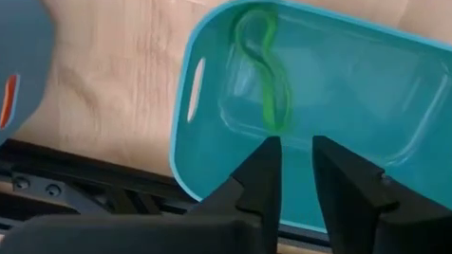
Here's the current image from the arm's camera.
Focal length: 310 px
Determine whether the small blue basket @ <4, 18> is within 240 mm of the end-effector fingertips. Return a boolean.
True
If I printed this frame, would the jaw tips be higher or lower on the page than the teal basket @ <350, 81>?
Lower.
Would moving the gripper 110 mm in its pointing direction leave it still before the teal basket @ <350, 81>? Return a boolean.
False
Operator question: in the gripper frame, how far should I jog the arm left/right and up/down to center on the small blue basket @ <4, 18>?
132 mm left, 42 mm up.
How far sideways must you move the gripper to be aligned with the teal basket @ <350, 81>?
41 mm right.
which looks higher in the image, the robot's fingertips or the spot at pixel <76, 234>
The robot's fingertips.
